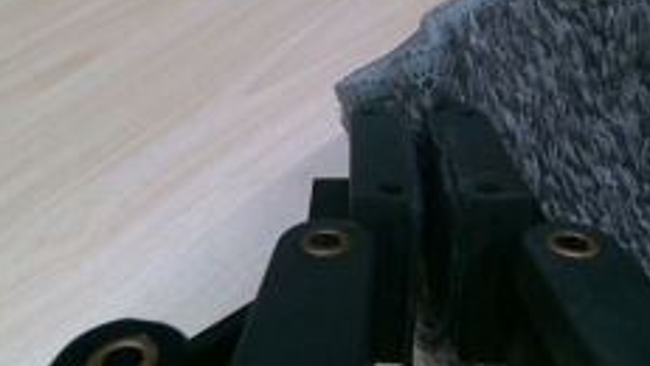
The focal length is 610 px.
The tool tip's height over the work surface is 8.3 centimetres.
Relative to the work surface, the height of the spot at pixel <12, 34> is 0.0 centimetres.
